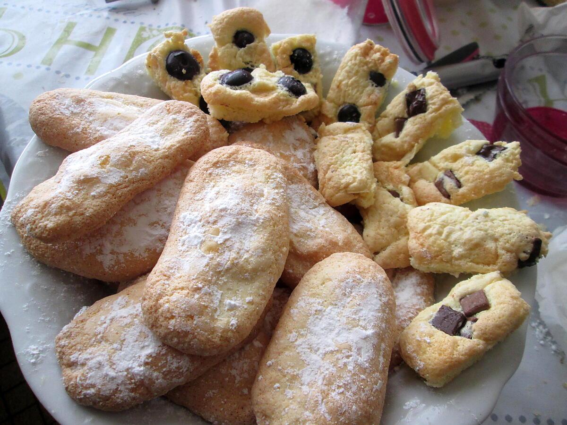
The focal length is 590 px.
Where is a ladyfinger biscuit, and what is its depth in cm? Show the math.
Location: (220, 251)
Endpoints: (184, 352), (255, 149)
Span in pixels = sqrt((255 - 184)**2 + (352 - 149)**2) = 215 px
Physical span ~ 9.0 cm
Depth = focal length * physical span / span in pixels = 590 * 9.0 / 215 = 24.7 cm
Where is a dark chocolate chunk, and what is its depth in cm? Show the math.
Location: (448, 320)
Endpoints: (433, 317), (464, 322)
Span in pixels = sqrt((464 - 433)**2 + (322 - 317)**2) = 31 px
Physical span ~ 1.4 cm
Depth = focal length * physical span / span in pixels = 590 * 1.4 / 31 = 26.6 cm
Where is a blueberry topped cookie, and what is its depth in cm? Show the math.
Location: (255, 94)
Endpoints: (201, 92), (317, 98)
Span in pixels = sqrt((317 - 201)**2 + (98 - 92)**2) = 116 px
Physical span ~ 6.0 cm
Depth = focal length * physical span / span in pixels = 590 * 6.0 / 116 = 30.5 cm
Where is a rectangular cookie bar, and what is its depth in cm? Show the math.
Location: (473, 240)
Endpoints: (410, 236), (547, 242)
Span in pixels = sqrt((547 - 410)**2 + (242 - 236)**2) = 137 px
Physical span ~ 6.5 cm
Depth = focal length * physical span / span in pixels = 590 * 6.5 / 137 = 28.0 cm
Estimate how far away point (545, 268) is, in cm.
36.2
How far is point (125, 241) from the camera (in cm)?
27.1
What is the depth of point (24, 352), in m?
0.25
